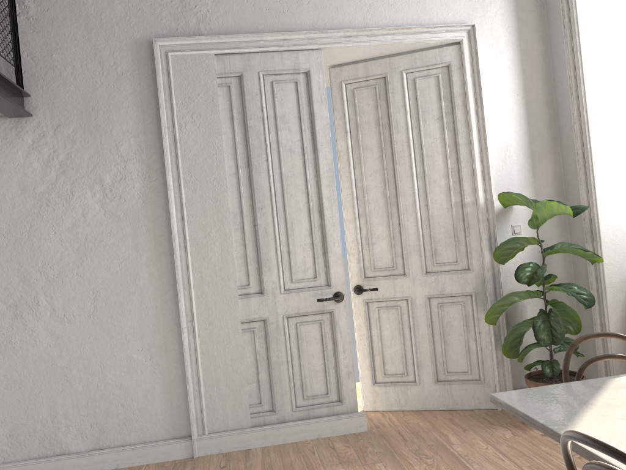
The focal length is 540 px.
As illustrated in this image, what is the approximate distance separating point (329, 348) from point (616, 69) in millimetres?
2888

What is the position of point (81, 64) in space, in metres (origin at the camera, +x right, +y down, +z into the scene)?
(-1.61, -1.21, 3.75)

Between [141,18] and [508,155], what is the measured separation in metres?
2.88

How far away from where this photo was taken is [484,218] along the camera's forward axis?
4.12 m

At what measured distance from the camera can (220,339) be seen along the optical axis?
3842mm

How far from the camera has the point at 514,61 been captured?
419 cm

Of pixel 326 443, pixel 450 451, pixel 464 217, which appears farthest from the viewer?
pixel 464 217

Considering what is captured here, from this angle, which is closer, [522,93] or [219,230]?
[219,230]

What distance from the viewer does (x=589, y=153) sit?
387cm

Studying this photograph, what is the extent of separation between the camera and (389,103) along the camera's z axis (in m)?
4.30

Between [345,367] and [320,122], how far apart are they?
1.81 meters

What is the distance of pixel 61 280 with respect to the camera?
3705 mm

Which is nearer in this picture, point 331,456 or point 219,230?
point 331,456

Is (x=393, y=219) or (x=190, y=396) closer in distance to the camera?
(x=190, y=396)

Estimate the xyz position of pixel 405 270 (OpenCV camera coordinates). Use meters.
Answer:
(0.73, 0.24, 4.29)

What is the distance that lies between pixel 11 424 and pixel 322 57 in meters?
3.35

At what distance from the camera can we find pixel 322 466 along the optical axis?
11.2 ft

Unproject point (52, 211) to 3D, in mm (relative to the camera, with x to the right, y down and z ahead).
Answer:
(-1779, -193, 3708)

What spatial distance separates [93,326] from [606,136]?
385 centimetres

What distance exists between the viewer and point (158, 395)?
3777mm

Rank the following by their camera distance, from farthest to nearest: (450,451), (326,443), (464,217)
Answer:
(464,217), (326,443), (450,451)

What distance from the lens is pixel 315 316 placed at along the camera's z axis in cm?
398

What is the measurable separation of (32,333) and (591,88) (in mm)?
4252
